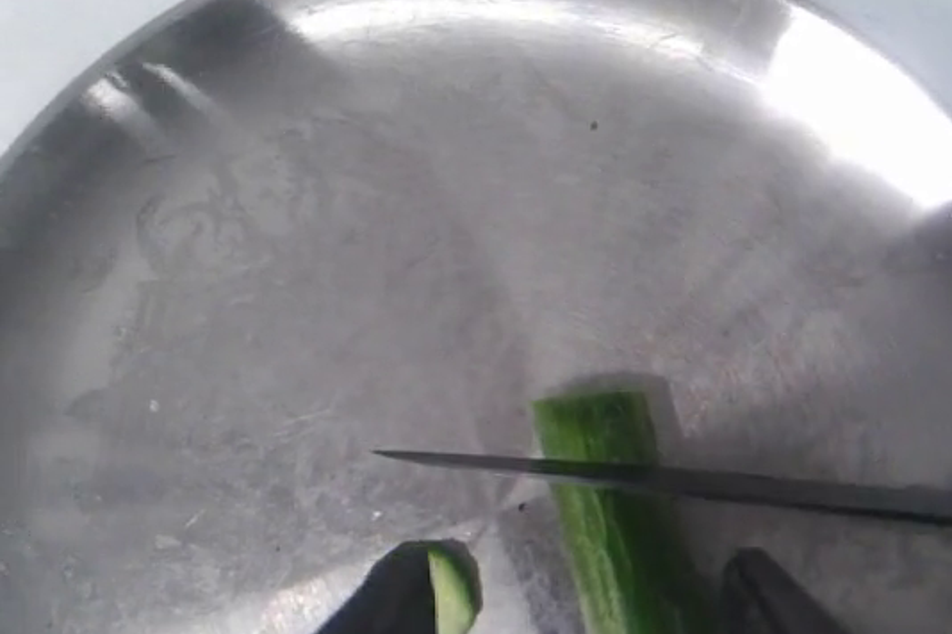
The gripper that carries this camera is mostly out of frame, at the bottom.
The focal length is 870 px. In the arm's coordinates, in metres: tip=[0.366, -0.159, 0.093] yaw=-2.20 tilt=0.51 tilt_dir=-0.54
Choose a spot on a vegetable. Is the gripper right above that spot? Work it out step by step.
Vegetable: at (628, 581)
Spot straight below the gripper: (589, 577)
Gap right in the picture ≈ 0.008 m
Gap up in the picture ≈ -0.001 m
Picture right, in the arm's axes = (cos(yaw), sin(yaw)) = (cos(-2.20), sin(-2.20)) = (-0.589, -0.808)
Picture up, in the arm's axes = (-sin(yaw), cos(yaw)) = (0.808, -0.589)
Move = gap right * picture right + gap up * picture up = 0.008 * (-0.589, -0.808) + (-0.001) * (0.808, -0.589) = (-0.006, -0.006) m
Target = tip + move = (0.366, -0.159) + (-0.006, -0.006) = (0.360, -0.165) m
Distance to move = sqrt((-0.006)^2 + (-0.006)^2) = 0.008 m
Lined up (within 0.02 m)? 0.008 < 0.02, so yes
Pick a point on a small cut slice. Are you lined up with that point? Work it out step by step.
Small cut slice: at (455, 595)
Spot straight below the gripper: (589, 577)
Gap right in the picture ≈ -0.028 m
Gap up in the picture ≈ -0.003 m
Picture right, in the arm's axes = (cos(yaw), sin(yaw)) = (cos(-2.20), sin(-2.20)) = (-0.589, -0.808)
Picture up, in the arm's axes = (-sin(yaw), cos(yaw)) = (0.808, -0.589)
Move = gap right * picture right + gap up * picture up = -0.028 * (-0.589, -0.808) + (-0.003) * (0.808, -0.589) = (0.014, 0.024) m
Target = tip + move = (0.366, -0.159) + (0.014, 0.024) = (0.380, -0.135) m
Distance to move = sqrt(0.014^2 + 0.024^2) = 0.028 m
Lined up (within 0.02 m)? 0.028 >= 0.02, so no
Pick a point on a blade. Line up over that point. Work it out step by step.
Blade: at (749, 492)
Spot straight below the gripper: (589, 577)
Gap right in the picture ≈ 0.034 m
Gap up in the picture ≈ 0.018 m
Picture right, in the arm's axes = (cos(yaw), sin(yaw)) = (cos(-2.20), sin(-2.20)) = (-0.589, -0.808)
Picture up, in the arm's axes = (-sin(yaw), cos(yaw)) = (0.808, -0.589)
Move = gap right * picture right + gap up * picture up = 0.034 * (-0.589, -0.808) + 0.018 * (0.808, -0.589) = (-0.005, -0.038) m
Target = tip + move = (0.366, -0.159) + (-0.005, -0.038) = (0.361, -0.197) m
Distance to move = sqrt((-0.005)^2 + (-0.038)^2) = 0.038 m
Lined up already (within 0.02 m)? 0.038 >= 0.02, so no
